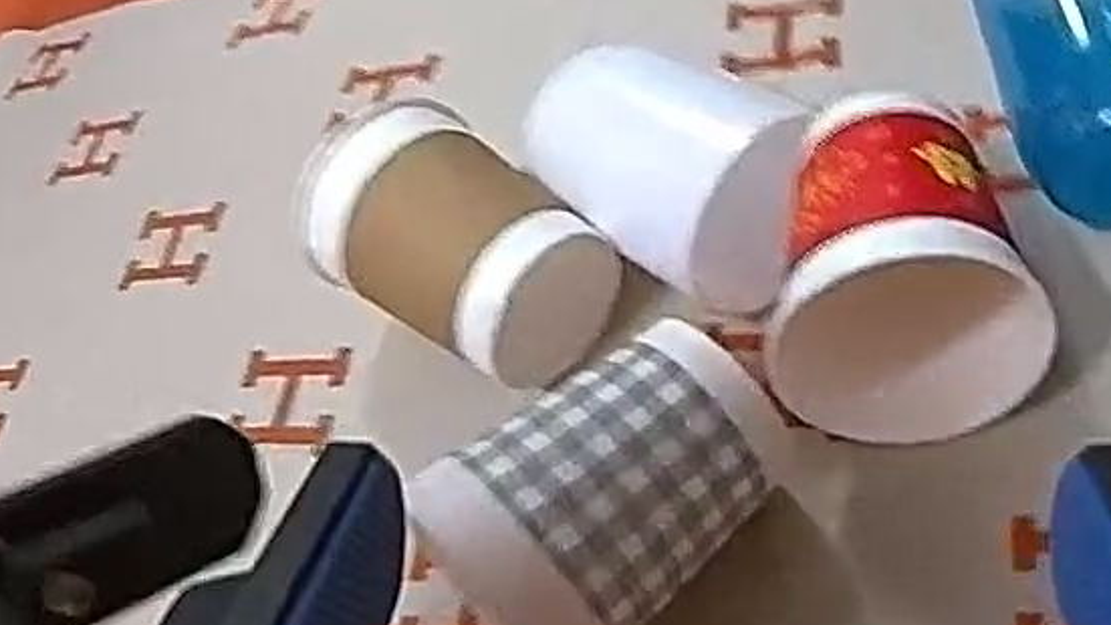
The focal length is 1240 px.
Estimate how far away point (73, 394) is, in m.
0.43
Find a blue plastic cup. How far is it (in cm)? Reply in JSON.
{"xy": [1107, 55], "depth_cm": 32.5}
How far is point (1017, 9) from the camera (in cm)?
35.6
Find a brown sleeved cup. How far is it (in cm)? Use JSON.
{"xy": [452, 240], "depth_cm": 34.9}
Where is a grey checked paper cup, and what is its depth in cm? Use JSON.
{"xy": [603, 513], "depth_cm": 27.1}
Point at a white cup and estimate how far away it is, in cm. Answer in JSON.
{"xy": [664, 146], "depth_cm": 35.1}
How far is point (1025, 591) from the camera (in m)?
0.28
